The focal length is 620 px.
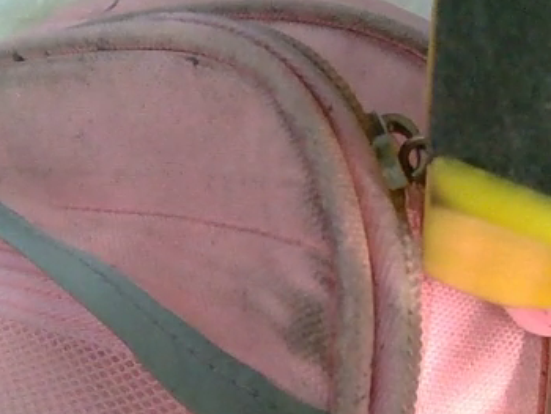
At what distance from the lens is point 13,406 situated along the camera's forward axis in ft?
0.477

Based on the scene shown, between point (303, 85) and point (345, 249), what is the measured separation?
26mm

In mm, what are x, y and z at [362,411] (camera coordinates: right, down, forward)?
(10, 24, 72)

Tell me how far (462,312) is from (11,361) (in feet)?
0.351

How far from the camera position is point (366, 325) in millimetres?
74

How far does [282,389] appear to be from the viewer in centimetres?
8.5

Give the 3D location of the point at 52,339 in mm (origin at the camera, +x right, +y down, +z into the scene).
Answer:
(-52, 32, 151)

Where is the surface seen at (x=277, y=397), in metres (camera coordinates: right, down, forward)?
(0.000, 0.027, 0.085)

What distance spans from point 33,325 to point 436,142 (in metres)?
0.128

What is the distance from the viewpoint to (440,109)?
0.052m

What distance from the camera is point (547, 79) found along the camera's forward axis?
47 millimetres

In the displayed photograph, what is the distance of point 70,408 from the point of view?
0.140 metres

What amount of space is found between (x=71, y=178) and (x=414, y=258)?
8.5 centimetres

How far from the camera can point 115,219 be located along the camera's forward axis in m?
0.126

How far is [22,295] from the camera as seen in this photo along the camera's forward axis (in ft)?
0.523

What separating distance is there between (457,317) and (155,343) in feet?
0.182

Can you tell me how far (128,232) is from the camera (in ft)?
0.404

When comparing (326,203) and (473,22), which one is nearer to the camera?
(473,22)
